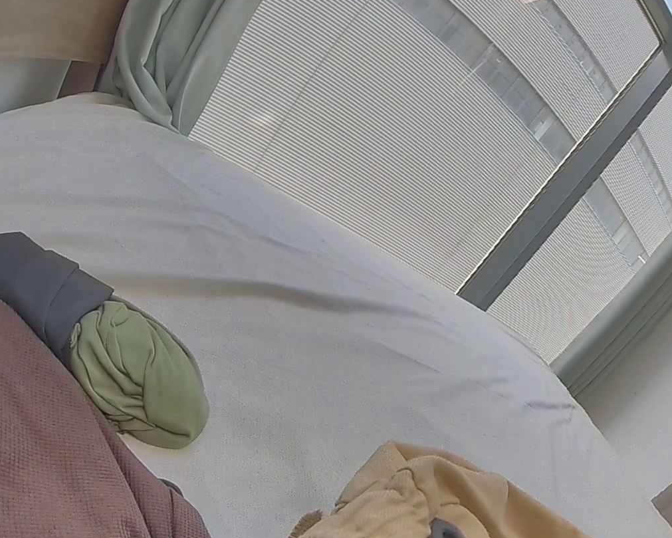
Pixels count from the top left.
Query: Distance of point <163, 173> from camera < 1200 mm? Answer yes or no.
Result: Yes.
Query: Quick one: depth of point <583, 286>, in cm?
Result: Around 148.5 cm.
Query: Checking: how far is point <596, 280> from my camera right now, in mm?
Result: Around 1474 mm.
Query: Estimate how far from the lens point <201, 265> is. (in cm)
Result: Around 47.0 cm.
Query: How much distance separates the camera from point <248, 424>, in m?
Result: Around 0.295 m.
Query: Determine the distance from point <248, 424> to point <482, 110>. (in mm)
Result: Around 1327 mm.
